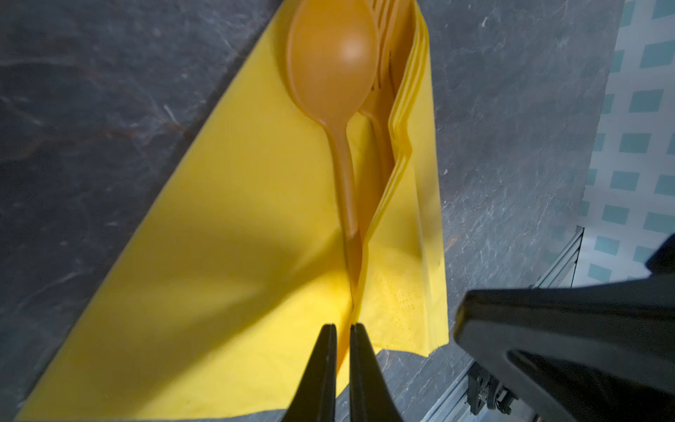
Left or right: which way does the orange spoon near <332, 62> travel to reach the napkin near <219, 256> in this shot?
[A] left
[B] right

A

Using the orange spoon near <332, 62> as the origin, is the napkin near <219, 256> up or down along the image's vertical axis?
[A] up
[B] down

B

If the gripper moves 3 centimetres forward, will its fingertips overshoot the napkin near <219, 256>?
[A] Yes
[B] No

A

